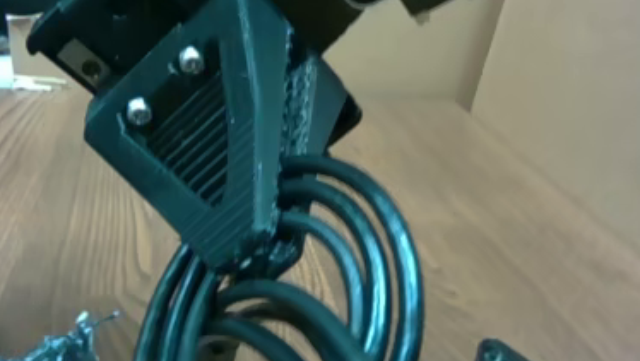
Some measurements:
Operator: Relative to the surface at 125,300, how far back does the surface at 413,41 sit?
Robot: Roughly 50.4 cm.
Operator: Relative to the surface at 190,214, how far back does the surface at 546,329 sit?
Robot: Roughly 39.3 cm.
Operator: Relative to the surface at 598,305, how far back does the surface at 622,190 sit?
Robot: Roughly 12.4 cm.
Operator: what's the real distance the surface at 546,329 to the surface at 622,257
Robot: approx 19.5 cm
Operator: Please tell me the depth of the surface at 622,257 as seen from the camera.
Robot: Estimated at 64.8 cm.
Operator: how far is it the surface at 598,305 to the surface at 622,190
Robot: About 18.8 cm.
Operator: The surface at 413,41 to the surface at 125,300, how far?
Robot: Approximately 69.1 cm.
